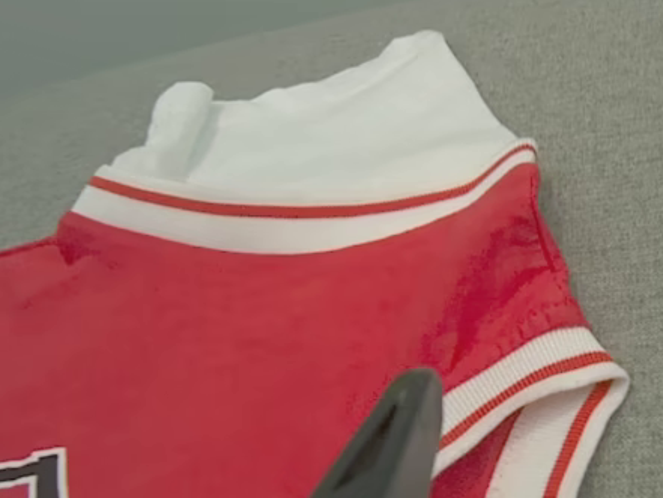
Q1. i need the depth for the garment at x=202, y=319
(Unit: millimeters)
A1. 232

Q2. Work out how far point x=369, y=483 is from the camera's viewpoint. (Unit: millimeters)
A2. 84

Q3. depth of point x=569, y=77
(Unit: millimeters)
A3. 258

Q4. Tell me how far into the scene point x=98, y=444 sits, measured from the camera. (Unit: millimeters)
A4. 221

